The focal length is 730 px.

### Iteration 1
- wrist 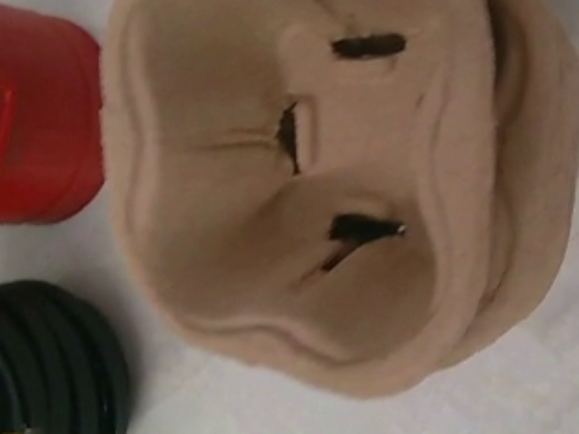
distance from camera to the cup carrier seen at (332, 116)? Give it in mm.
It's roughly 201 mm from the lens.

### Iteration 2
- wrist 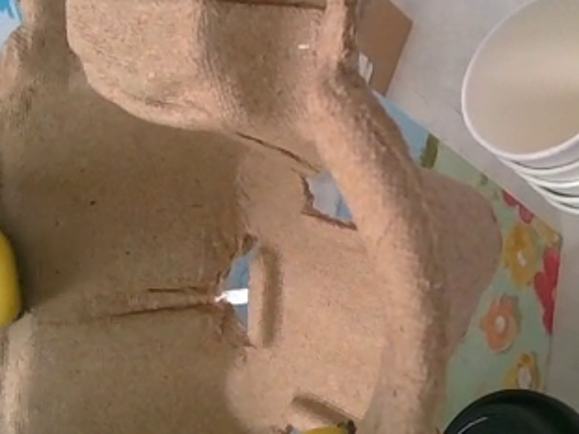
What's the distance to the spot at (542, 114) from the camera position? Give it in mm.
About 322 mm from the camera.

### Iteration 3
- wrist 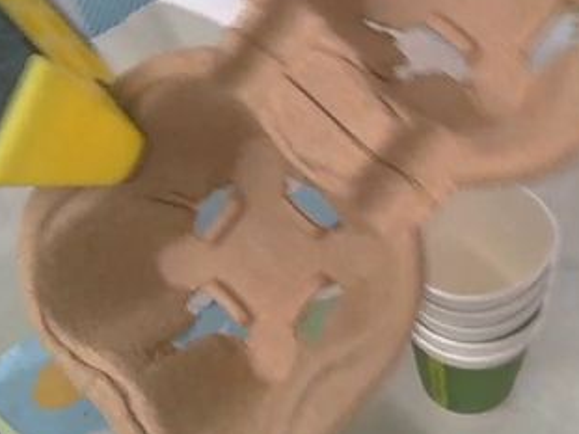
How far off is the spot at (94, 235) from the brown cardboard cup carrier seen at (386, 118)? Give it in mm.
Looks like 95 mm.
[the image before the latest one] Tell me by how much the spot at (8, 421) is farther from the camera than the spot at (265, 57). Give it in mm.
The spot at (8, 421) is farther by 38 mm.
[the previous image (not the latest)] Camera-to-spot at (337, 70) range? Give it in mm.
It's roughly 73 mm from the lens.
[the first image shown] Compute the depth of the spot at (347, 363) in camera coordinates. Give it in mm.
It's 155 mm away.
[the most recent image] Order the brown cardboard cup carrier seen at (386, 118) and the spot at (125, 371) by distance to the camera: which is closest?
The brown cardboard cup carrier seen at (386, 118) is nearer the lens.
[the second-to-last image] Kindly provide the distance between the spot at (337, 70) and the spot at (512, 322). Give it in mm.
roughly 377 mm
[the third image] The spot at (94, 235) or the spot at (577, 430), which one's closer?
Closer: the spot at (94, 235)
